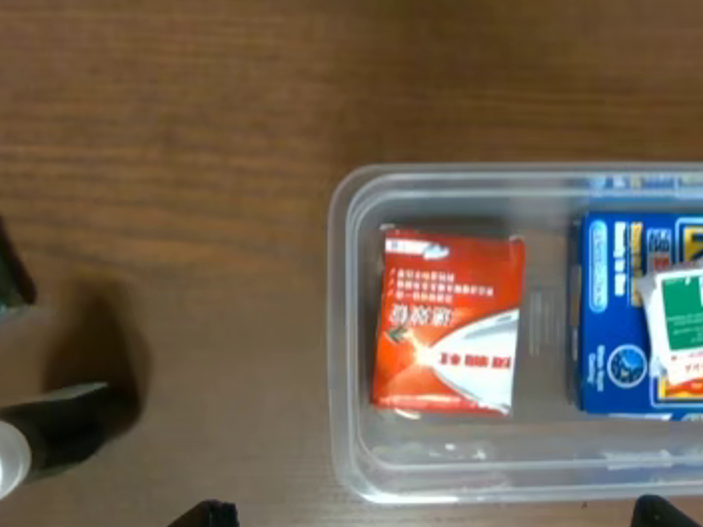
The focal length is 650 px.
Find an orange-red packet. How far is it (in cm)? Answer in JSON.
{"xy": [450, 318], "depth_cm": 31.1}
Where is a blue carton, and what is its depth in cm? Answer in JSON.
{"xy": [618, 342], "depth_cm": 32.6}
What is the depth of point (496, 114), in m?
0.352
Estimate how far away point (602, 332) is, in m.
0.325
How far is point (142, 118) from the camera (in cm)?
33.8
